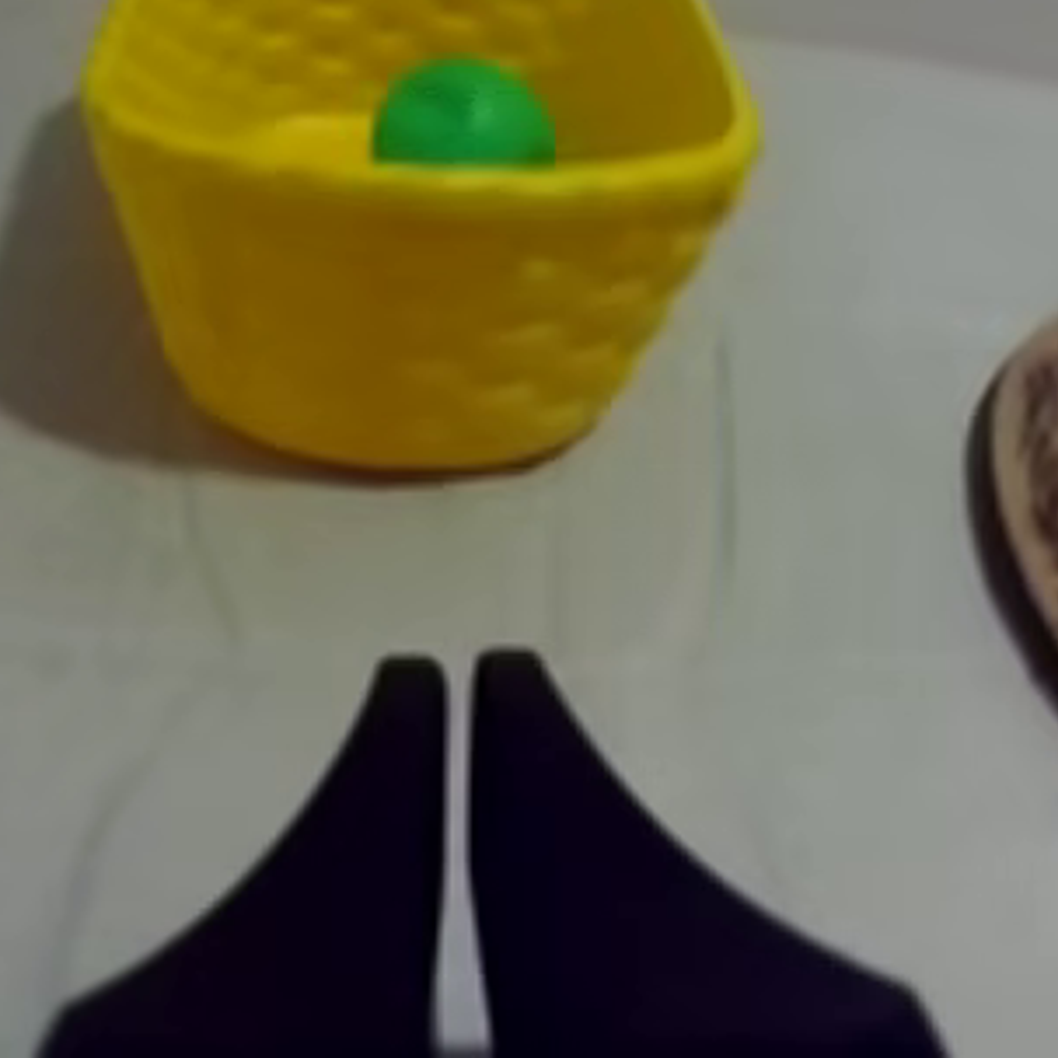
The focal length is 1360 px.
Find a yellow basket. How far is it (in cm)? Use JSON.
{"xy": [406, 309], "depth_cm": 35.2}
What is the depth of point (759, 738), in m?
0.35
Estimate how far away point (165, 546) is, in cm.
38.0
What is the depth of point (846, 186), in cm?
59.1
